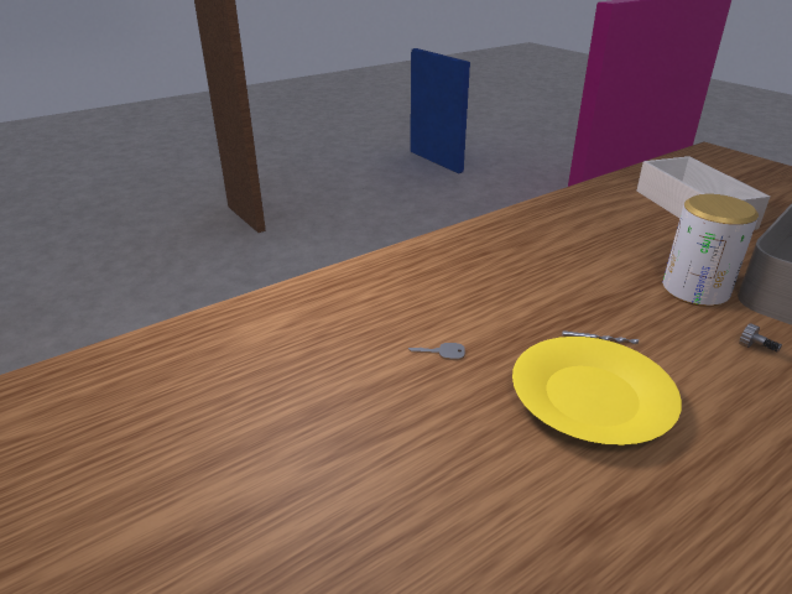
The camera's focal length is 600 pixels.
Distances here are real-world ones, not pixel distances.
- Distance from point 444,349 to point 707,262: 30.6 centimeters
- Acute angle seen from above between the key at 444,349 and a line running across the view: 6°
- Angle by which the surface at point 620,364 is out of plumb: 67°
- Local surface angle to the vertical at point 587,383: 90°
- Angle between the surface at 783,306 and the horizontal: 90°
